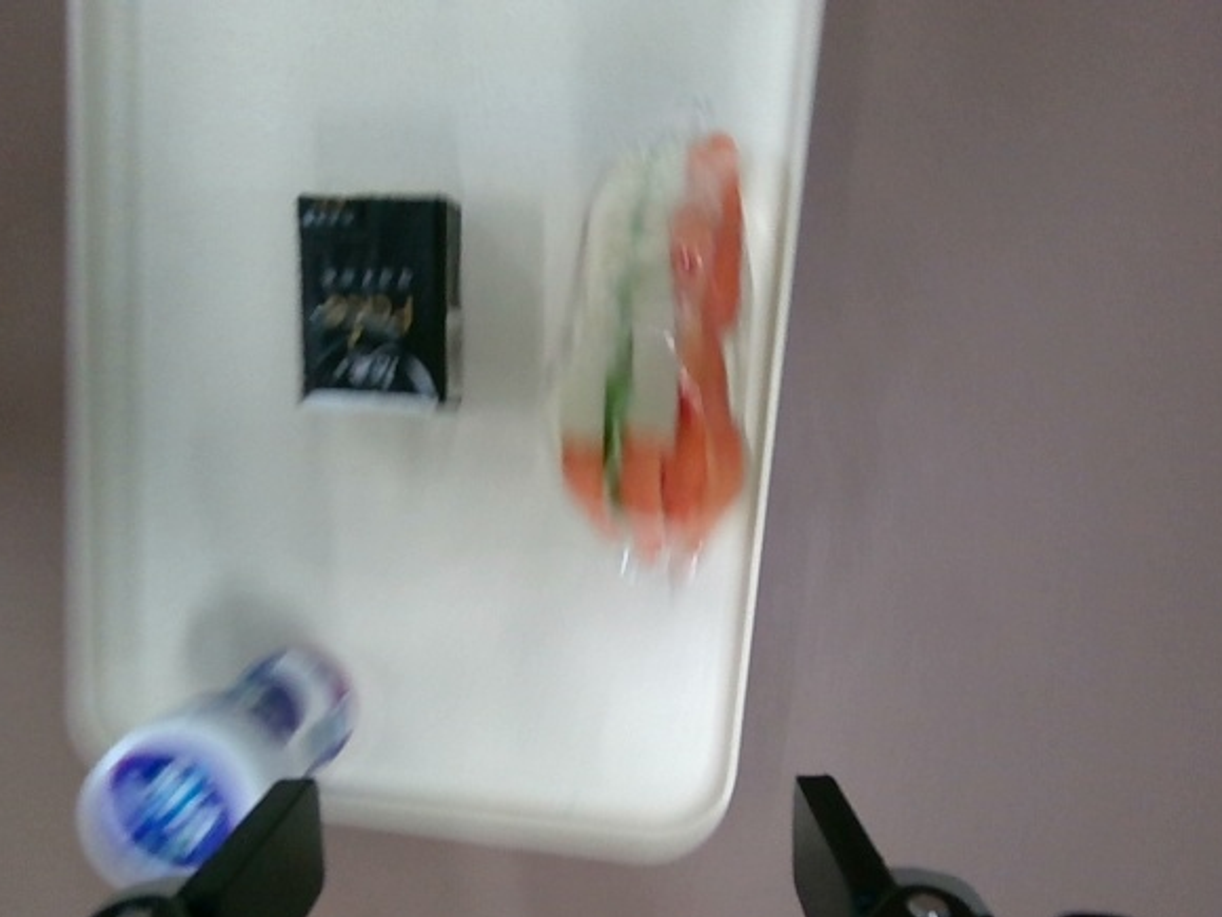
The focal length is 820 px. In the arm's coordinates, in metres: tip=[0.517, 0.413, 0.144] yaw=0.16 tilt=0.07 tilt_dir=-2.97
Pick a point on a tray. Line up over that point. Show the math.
Tray: at (553, 700)
Going straight down, the gripper lands at: (621, 591)
Offset right in the picture: about -0.028 m
Offset up in the picture: about -0.044 m
Picture right, in the arm's axes = (cos(yaw), sin(yaw)) = (cos(0.16), sin(0.16)) = (0.987, 0.159)
Picture up, in the arm's axes = (-sin(yaw), cos(yaw)) = (-0.159, 0.987)
Move = offset right * picture right + offset up * picture up = -0.028 * (0.987, 0.159) + (-0.044) * (-0.159, 0.987) = (-0.021, -0.048) m
New position = tip + move = (0.517, 0.413) + (-0.021, -0.048) = (0.496, 0.365) m
Length of the move = sqrt((-0.021)^2 + (-0.048)^2) = 0.052 m
Lined up before the move (within 0.02 m)? 0.052 >= 0.02, so no
